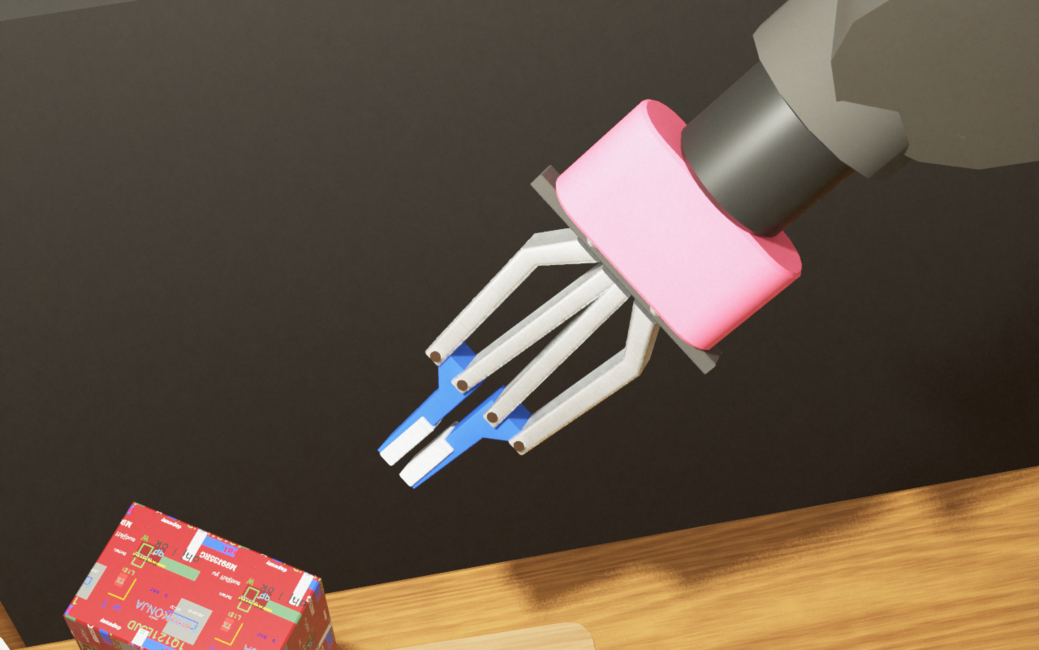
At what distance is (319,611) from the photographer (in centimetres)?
83.3

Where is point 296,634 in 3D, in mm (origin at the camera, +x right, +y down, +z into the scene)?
(-94, 130, 814)

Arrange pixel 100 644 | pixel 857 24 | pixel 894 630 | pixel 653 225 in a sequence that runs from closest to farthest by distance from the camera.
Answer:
pixel 857 24 → pixel 653 225 → pixel 100 644 → pixel 894 630

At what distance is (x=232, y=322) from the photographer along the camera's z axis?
127.9 cm

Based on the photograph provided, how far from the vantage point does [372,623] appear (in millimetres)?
981

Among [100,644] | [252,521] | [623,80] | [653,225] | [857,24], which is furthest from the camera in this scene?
[252,521]

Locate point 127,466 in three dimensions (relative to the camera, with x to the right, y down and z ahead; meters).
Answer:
(-0.286, 0.103, 1.406)

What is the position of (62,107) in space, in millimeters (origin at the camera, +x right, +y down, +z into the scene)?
(-254, -121, 1074)

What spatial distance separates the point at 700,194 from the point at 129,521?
30.9 cm

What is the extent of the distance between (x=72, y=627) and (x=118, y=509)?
0.64 m

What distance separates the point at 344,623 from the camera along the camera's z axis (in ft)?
3.22

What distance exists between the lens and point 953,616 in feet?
3.21

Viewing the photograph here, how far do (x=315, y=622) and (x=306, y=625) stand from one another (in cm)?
1.2

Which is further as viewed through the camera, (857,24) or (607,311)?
(607,311)

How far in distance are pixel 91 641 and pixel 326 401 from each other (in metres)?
0.57

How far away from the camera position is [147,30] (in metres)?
1.04

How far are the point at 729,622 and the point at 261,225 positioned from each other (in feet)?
1.33

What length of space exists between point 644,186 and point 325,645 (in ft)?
0.96

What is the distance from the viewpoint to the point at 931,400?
5.104ft

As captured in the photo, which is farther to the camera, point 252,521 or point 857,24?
point 252,521

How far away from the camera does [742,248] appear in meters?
0.68

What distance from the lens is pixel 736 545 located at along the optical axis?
1002mm
